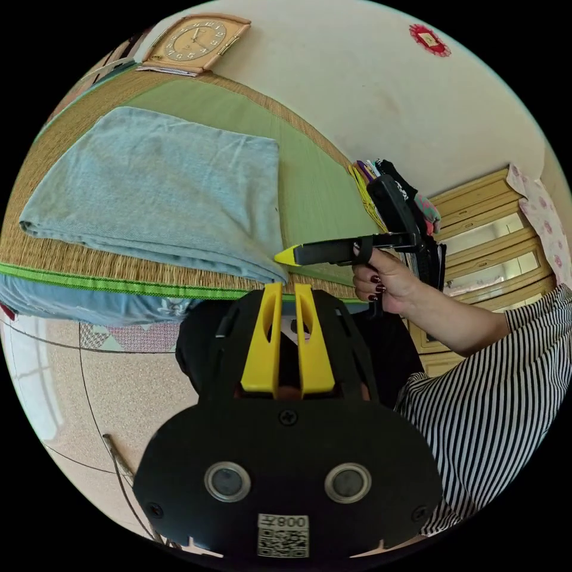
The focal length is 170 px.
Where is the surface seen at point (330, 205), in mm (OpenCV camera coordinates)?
(159, -322, 571)

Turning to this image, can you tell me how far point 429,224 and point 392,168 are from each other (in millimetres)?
631

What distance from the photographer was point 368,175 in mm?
878

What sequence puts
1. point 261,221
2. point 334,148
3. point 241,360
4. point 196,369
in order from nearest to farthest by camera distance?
point 241,360
point 196,369
point 261,221
point 334,148

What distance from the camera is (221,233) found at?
0.207 m

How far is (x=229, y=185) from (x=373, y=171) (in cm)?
107.1

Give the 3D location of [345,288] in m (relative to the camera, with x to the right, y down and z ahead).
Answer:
(0.167, -0.008, 0.477)

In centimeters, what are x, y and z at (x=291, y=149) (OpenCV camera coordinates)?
(0.9, -55.7, 51.9)

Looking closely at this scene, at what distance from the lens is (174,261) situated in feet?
0.644

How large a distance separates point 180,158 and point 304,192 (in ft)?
1.230

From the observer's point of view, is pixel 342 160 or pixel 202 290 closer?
pixel 202 290

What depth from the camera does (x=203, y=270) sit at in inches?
9.26

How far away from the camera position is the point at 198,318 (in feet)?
0.778

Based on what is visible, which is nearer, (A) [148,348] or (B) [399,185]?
(A) [148,348]

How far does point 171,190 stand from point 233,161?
170mm

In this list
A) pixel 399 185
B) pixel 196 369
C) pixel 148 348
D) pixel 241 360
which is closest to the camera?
pixel 241 360

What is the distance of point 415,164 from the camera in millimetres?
955

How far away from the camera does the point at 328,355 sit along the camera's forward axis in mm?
74

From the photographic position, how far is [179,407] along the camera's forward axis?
24.44 inches

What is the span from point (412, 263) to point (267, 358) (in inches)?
58.06

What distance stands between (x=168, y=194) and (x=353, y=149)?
1.401 meters

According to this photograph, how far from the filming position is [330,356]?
7.3 cm

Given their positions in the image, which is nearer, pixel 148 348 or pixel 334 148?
pixel 148 348
